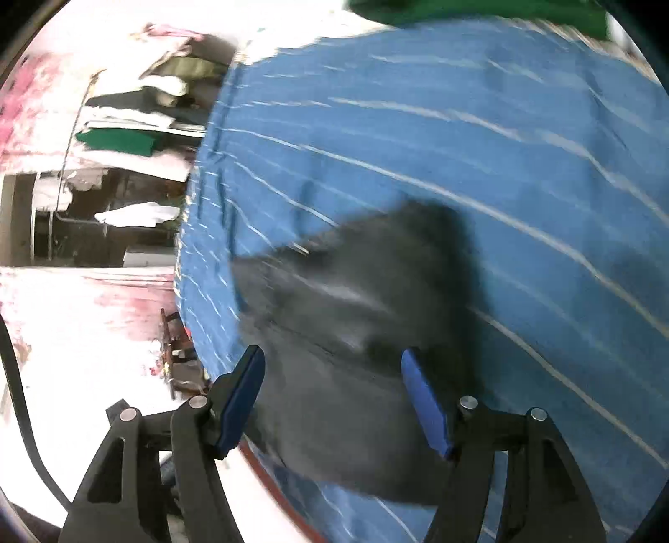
Question: The surface at (126, 296) is how far from the camera? (in meters)
Answer: 1.58 metres

Question: depth of the surface at (169, 210)
(in meters)
Answer: 1.49 metres

Question: Distance from camera: which is greater, the surface at (166, 258) or the surface at (132, 153)?
Answer: the surface at (166, 258)

Question: What's the depth to the surface at (118, 313)? (in meters)
Answer: 1.55 metres

Question: Kindly provide the distance between the surface at (118, 313) and the surface at (167, 128). (in meters)
Answer: 1.44 metres

